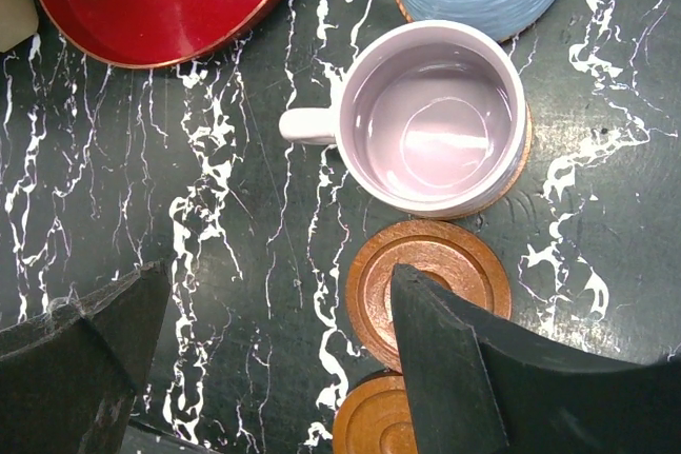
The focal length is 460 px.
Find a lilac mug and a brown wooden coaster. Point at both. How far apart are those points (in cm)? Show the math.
Lilac mug: pixel (424, 123), depth ≈ 30.4 cm
Brown wooden coaster: pixel (434, 245), depth ≈ 30.4 cm
Difference across the image ≈ 8.2 cm
Depth difference = 30.4 - 30.4 = 0.0 cm
Straight-line distance = sqrt(difference across the image^2 + depth difference^2) = sqrt(8.2^2 + 0.0^2) = 8.2 cm
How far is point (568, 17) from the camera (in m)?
0.274
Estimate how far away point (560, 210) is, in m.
0.282
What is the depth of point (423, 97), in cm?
30.1
